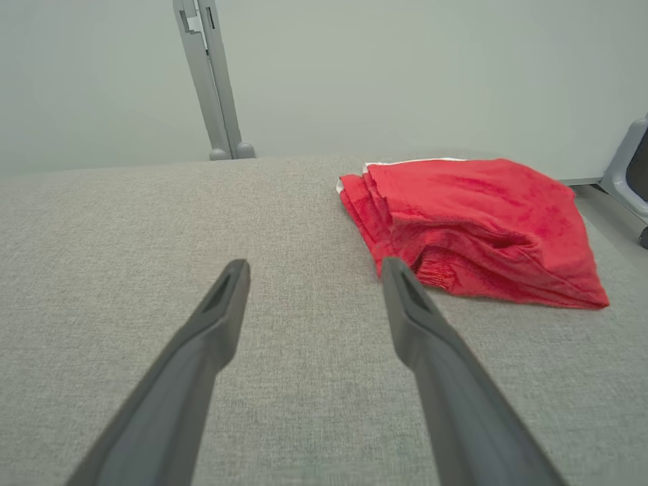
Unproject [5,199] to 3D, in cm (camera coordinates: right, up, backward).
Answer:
(-36.9, 5.1, -34.9)

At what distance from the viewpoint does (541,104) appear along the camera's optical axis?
700 mm

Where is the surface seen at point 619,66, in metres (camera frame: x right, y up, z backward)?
(0.579, 0.345, -0.652)

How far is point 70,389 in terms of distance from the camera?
0.606ft

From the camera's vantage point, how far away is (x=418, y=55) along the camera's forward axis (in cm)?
62.7

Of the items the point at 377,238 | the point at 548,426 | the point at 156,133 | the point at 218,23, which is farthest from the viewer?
the point at 156,133

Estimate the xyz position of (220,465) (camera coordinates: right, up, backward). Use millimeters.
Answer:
(-52, -112, -162)

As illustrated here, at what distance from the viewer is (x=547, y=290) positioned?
0.737 feet

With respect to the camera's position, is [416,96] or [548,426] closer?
[548,426]

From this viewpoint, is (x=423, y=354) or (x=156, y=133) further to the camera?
(x=156, y=133)

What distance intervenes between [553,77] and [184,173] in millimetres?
719

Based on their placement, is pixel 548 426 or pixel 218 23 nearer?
pixel 548 426

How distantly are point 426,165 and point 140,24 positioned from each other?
0.577 meters

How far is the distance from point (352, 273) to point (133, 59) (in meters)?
0.616

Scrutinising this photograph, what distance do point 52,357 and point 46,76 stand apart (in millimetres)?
652

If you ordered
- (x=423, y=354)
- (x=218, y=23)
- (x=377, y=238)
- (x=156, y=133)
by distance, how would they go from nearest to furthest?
(x=423, y=354) < (x=377, y=238) < (x=218, y=23) < (x=156, y=133)

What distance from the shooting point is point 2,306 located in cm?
22.7

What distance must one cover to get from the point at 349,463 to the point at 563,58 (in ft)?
2.623

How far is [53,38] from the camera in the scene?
21.25 inches

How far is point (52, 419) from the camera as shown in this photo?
0.568 feet

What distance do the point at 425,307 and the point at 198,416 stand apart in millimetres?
59

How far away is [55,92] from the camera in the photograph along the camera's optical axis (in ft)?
1.964

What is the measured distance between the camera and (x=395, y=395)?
0.187 meters
